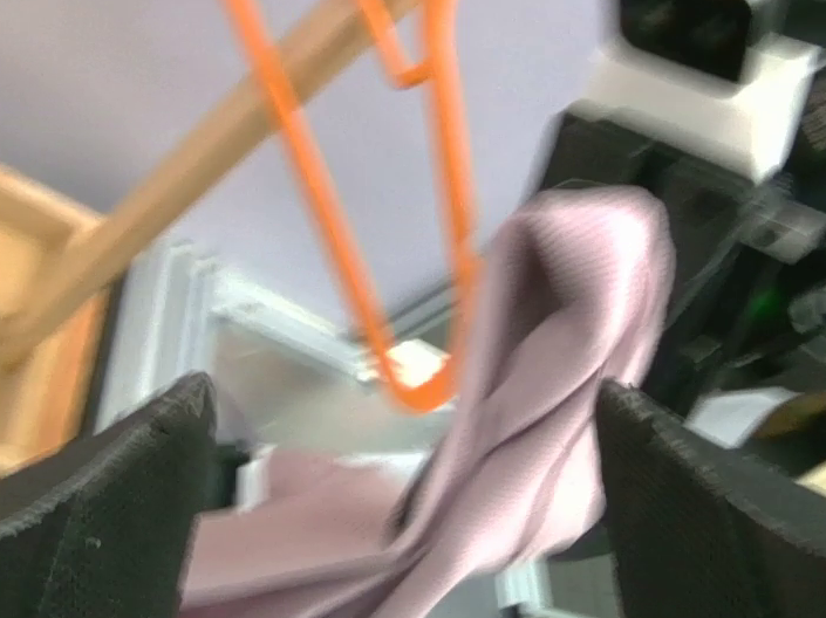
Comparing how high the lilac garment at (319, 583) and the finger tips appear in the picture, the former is lower.
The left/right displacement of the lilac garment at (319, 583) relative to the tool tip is 2.0 cm to the left.
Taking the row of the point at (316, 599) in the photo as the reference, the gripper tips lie above it.
